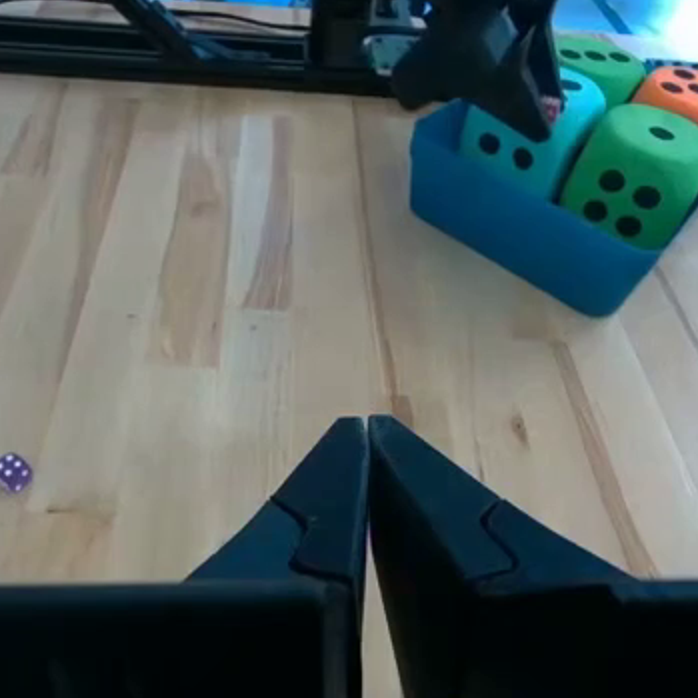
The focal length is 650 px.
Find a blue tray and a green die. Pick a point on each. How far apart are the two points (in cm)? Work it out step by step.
Blue tray: pixel (545, 245), depth ≈ 42.6 cm
Green die: pixel (643, 169), depth ≈ 42.7 cm
Gap in the image plane ≈ 8.3 cm
Depth gap = 42.7 - 42.6 = 0.1 cm
Total distance = √(gap in the image plane² + depth gap²) = √(8.3² + 0.1²) = 8.3 cm
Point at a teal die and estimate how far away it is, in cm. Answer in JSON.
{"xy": [527, 163], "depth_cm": 47.2}
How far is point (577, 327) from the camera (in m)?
0.43
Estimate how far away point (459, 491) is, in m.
0.08
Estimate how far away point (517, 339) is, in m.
0.42
